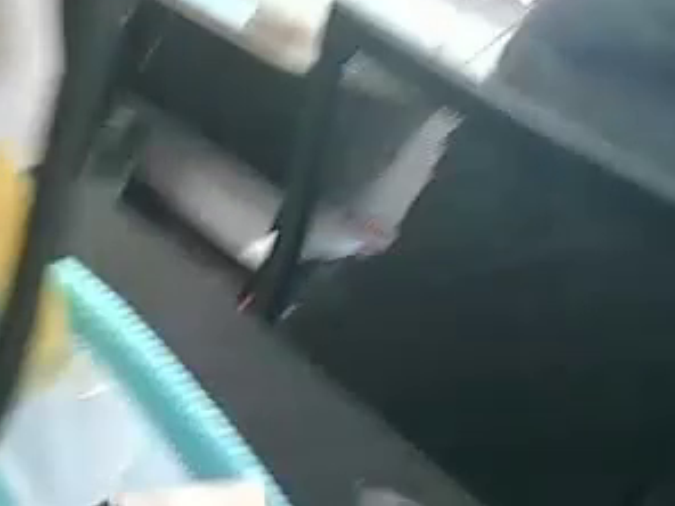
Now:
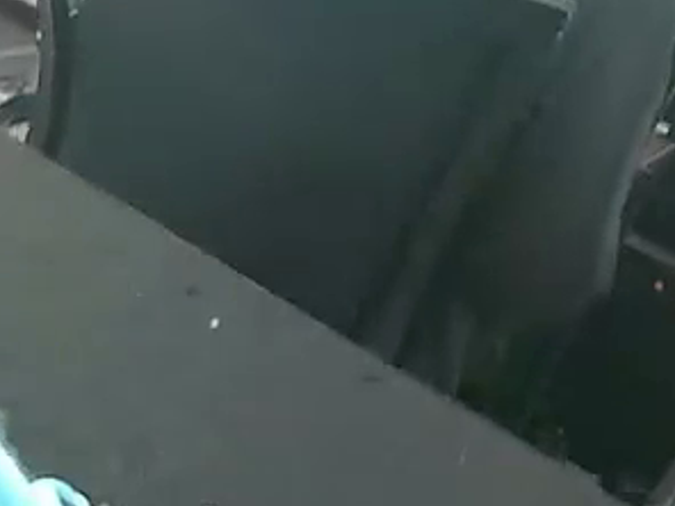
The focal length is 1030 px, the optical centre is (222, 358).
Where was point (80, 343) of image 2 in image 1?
[300, 482]
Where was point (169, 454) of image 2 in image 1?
out of view
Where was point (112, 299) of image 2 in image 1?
[335, 448]
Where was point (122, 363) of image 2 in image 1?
out of view
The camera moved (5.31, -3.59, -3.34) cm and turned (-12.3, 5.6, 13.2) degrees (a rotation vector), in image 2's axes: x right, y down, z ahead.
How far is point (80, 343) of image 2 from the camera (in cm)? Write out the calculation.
Same point in image 1: (300, 482)
Lens distortion: small
With the camera's turn undone = (300, 482) rotated by (12.3, -5.6, -13.2) degrees = (200, 252)
Parallax in x = 200 − 80 = 120 px
Pixels from centre = 200 − 222 = -22 px
Depth = (focal length × move right − pixels from centre × move ahead) / parallax = (1030 × 5.31 − (-22) × (-3.34)) / 120 = (5469.3 − 73.48) / 120 = 5395.82 / 120 = 45.0 cm
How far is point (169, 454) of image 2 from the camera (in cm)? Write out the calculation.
Same point in image 1: out of view, so can't triangulate
Depth ≈ 40.8 cm
